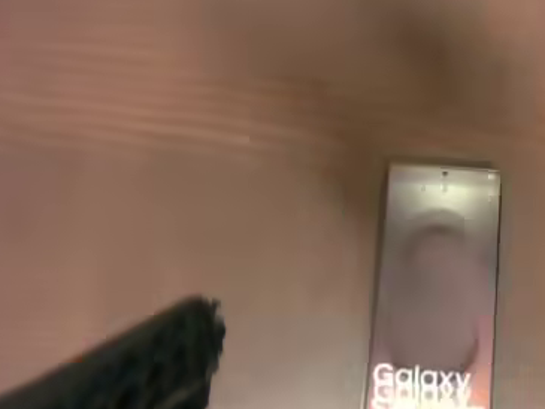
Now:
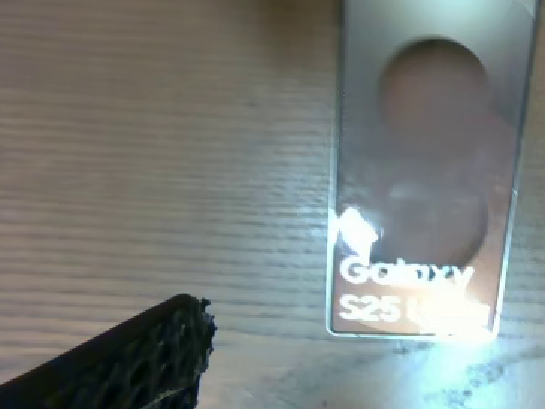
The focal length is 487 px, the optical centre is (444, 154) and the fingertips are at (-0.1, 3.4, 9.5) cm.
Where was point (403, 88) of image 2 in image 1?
[419, 255]
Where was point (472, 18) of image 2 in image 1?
[461, 199]
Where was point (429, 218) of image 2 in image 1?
[435, 338]
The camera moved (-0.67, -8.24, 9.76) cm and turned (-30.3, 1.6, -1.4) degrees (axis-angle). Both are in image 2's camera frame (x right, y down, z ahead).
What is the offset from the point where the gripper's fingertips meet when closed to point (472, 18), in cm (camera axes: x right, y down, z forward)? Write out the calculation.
In image 1: (461, 199)
Lens distortion: small
Corrected for the turn = (461, 199) rotated by (30.3, -1.6, 1.4) degrees = (450, -73)
Disparity in y = -73 - 18 = -91 px
Pixels from centre = -73 - 154 = -227 px
Depth = (focal length * move down - pixels from centre * move ahead) / disparity = (487 * (-8.24) - (-227) * 9.76) / (-91) = (-4012.88 - (-2215.52)) / (-91) = -1797.36 / (-91) = 19.8 cm
Right of the camera = (x - centre x) * depth / focal length = (472 - 444) * 19.8 / 487 = 1.1 cm
Down from the camera = (y - centre y) * depth / focal length = (18 - 154) * 19.8 / 487 = -5.5 cm
From the fingertips = (right, down, depth) - fingertips = (1.1, -5.5, 19.8) - (-0.1, 3.4, 9.5) = (1.2, -8.9, 10.3) cm
Between the fingers? no
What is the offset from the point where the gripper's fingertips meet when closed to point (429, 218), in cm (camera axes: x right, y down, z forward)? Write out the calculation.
In image 1: (435, 338)
Lens distortion: small
Corrected for the turn = (435, 338) rotated by (30.3, -1.6, 1.4) degrees = (421, 71)
Disparity in y = 71 - 218 = -147 px
Pixels from centre = 71 - 154 = -83 px
Depth = (focal length * move down - pixels from centre * move ahead) / disparity = (487 * (-8.24) - (-83) * 9.76) / (-147) = (-4012.88 - (-810.08)) / (-147) = -3202.8 / (-147) = 21.8 cm
Right of the camera = (x - centre x) * depth / focal length = (429 - 444) * 21.8 / 487 = -0.7 cm
Down from the camera = (y - centre y) * depth / focal length = (218 - 154) * 21.8 / 487 = 2.9 cm
From the fingertips = (right, down, depth) - fingertips = (-0.7, 2.9, 21.8) - (-0.1, 3.4, 9.5) = (-0.6, -0.5, 12.3) cm
Between the fingers? no
